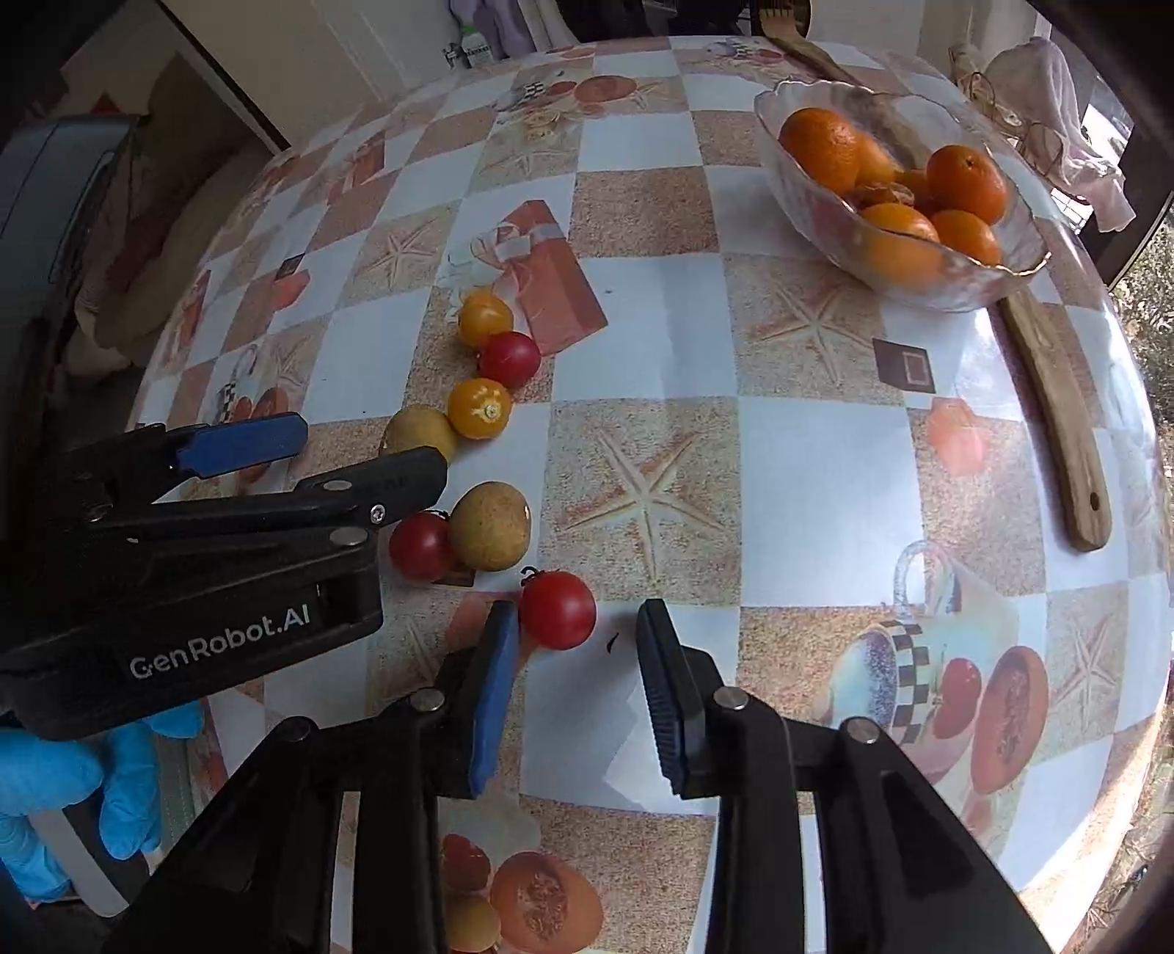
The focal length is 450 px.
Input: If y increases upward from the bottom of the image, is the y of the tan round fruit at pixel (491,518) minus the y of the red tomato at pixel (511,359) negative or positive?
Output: Negative.
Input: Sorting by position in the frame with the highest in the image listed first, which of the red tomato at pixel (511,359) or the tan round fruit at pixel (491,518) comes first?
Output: The red tomato.
